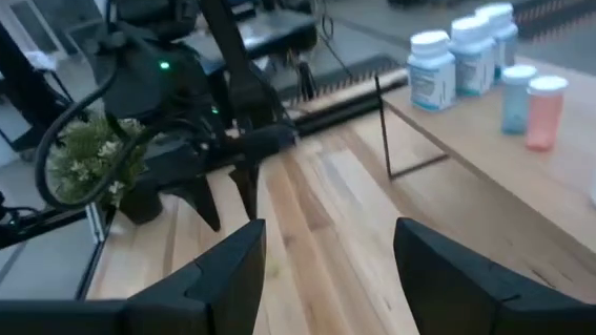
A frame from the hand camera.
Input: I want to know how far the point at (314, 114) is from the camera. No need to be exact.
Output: Somewhere near 80 centimeters.
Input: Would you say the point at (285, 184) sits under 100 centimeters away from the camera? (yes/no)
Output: yes
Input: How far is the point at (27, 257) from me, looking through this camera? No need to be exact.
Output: 68 centimeters.
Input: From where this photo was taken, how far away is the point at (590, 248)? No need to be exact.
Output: 22 centimeters or so.
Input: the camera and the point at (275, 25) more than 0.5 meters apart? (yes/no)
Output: yes
